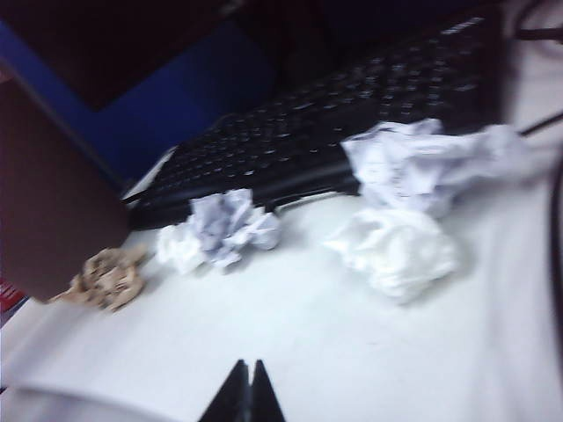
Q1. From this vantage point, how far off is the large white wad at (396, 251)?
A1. The depth is 0.182 m.

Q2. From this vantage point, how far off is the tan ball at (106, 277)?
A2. The depth is 0.367 m.

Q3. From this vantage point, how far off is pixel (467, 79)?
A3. The depth is 0.266 m.

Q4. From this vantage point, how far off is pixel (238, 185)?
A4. The depth is 0.368 m.

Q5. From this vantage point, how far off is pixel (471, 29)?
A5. The depth is 0.302 m.

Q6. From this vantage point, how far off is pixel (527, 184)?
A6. The depth is 0.207 m.

